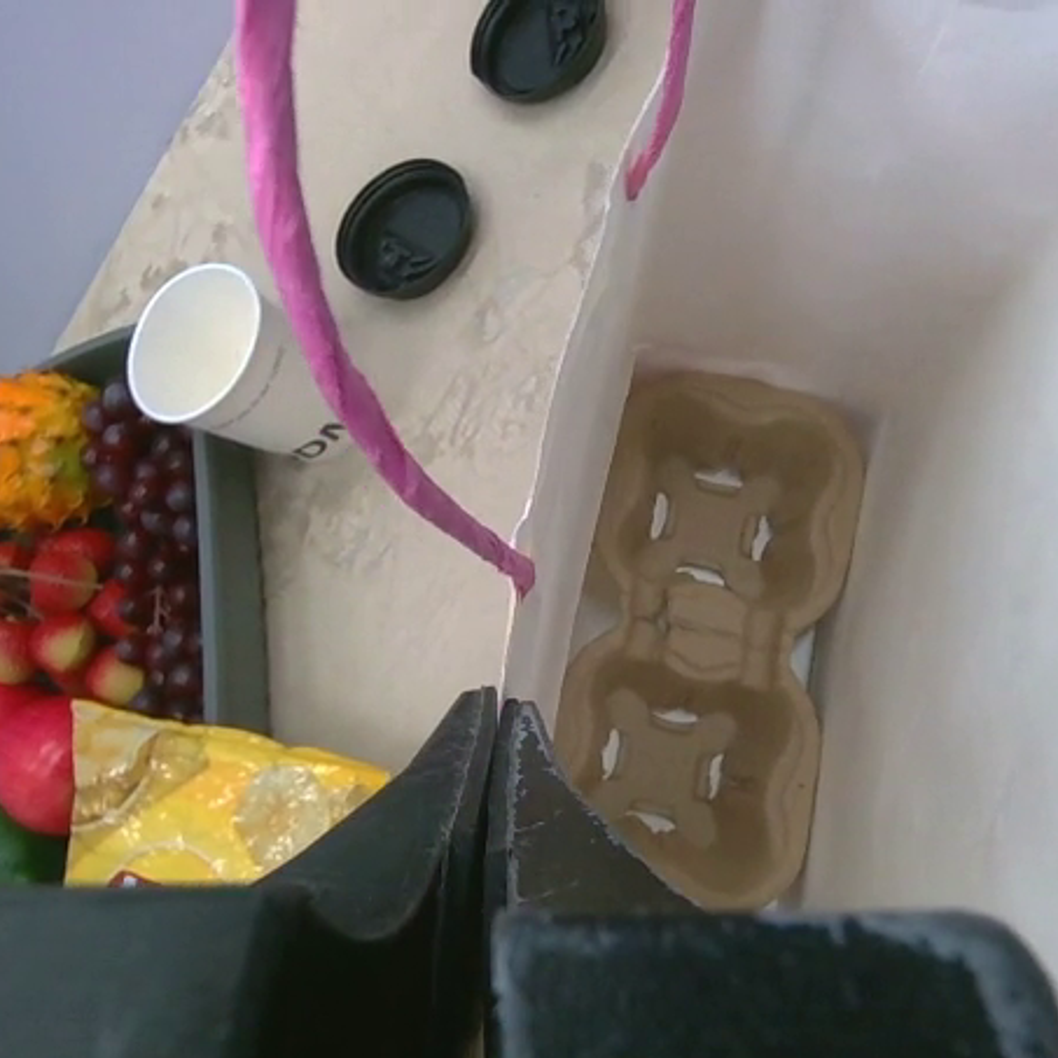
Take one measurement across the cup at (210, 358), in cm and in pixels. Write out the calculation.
Real size ≈ 9.8 cm
Endpoints: (170, 280), (257, 448)
Size in the image = sqrt((257 - 170)^2 + (448 - 280)^2) = 189 px
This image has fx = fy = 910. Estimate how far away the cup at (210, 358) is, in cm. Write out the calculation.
Distance = focal length * real size / size in the image = 910 * 9.8 / 189 = 47.2 cm
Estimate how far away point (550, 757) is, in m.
0.114
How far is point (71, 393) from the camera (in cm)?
55.4
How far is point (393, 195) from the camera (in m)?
0.567
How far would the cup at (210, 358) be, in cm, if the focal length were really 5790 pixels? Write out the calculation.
Distance = focal length * real size / size in the image = 5790 * 9.8 / 189 = 300.2 cm
